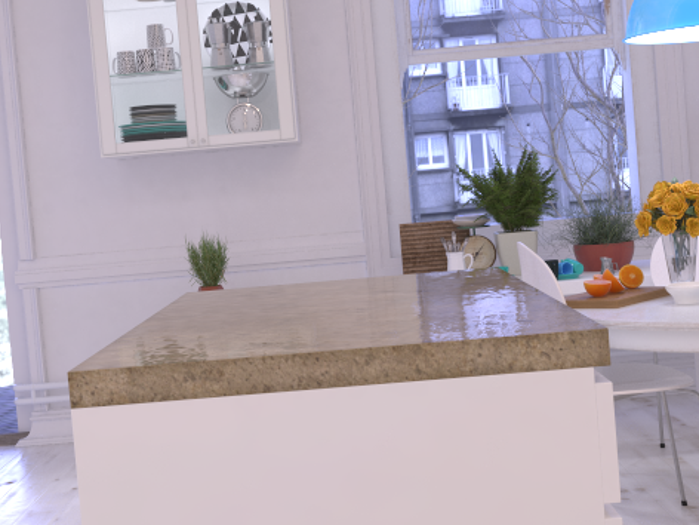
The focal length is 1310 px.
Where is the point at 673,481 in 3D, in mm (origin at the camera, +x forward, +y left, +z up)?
(4267, -1044, -705)

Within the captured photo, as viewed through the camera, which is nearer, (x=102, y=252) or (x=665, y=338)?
(x=665, y=338)

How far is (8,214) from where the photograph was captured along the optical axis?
588cm

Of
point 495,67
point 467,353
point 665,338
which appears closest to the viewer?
point 467,353

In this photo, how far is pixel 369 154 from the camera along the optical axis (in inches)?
229

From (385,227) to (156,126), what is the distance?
3.70ft

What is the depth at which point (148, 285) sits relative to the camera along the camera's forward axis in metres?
5.86

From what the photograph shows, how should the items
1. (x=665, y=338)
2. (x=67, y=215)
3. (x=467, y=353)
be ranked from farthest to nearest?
(x=67, y=215) → (x=665, y=338) → (x=467, y=353)

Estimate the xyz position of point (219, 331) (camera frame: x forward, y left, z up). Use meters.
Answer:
(1.91, 0.19, -0.10)

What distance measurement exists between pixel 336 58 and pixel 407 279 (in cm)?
333

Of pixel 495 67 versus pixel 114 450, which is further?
pixel 495 67

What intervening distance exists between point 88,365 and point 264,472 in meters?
0.26

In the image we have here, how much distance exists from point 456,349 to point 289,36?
13.2 ft

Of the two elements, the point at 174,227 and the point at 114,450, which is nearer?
the point at 114,450

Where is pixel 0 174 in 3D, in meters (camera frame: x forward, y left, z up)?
(5.88, 1.57, 0.40)

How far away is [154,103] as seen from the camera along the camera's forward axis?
542cm

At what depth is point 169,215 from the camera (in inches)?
230

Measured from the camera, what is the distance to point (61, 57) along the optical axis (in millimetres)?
5795

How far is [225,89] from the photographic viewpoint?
5409 millimetres

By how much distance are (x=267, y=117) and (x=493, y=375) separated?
12.9 feet

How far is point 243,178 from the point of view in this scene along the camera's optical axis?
19.1ft

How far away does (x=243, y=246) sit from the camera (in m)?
5.84

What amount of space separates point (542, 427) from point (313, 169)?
430 centimetres
